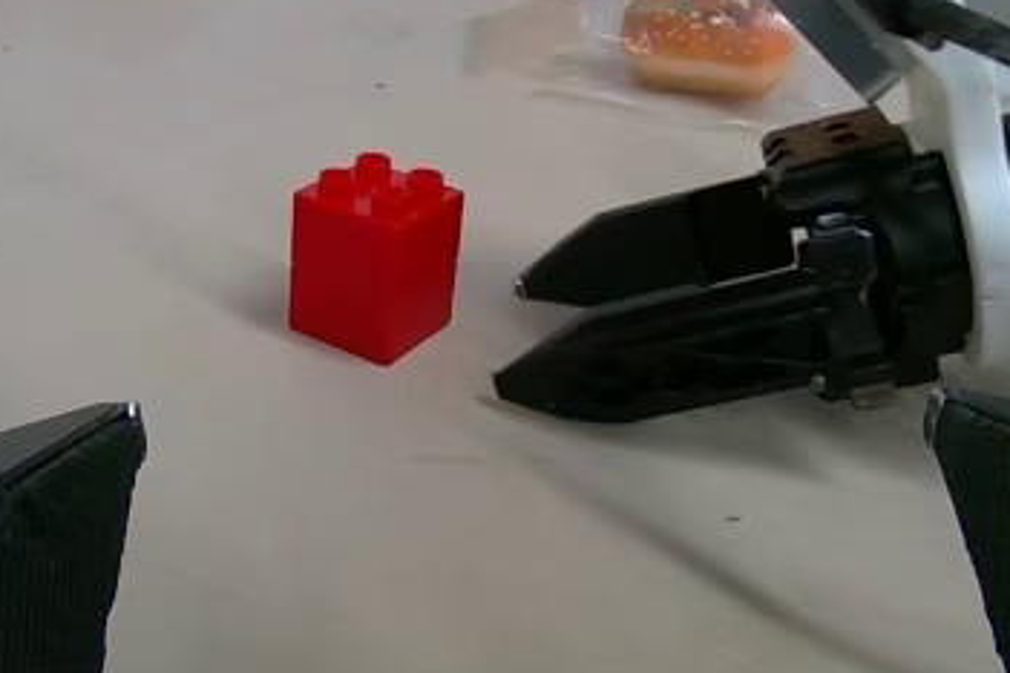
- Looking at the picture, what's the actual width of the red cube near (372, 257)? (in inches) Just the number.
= 1.6
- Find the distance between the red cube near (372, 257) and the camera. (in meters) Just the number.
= 0.268
